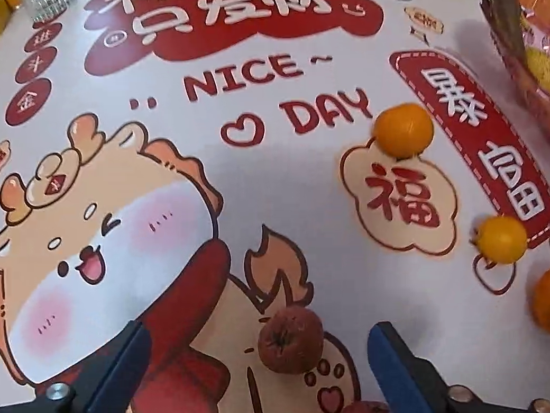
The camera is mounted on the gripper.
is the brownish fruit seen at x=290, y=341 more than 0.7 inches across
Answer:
yes
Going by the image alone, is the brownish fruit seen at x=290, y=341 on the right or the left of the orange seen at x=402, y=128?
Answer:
left
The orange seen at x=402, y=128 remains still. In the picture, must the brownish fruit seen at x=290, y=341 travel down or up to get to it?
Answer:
up
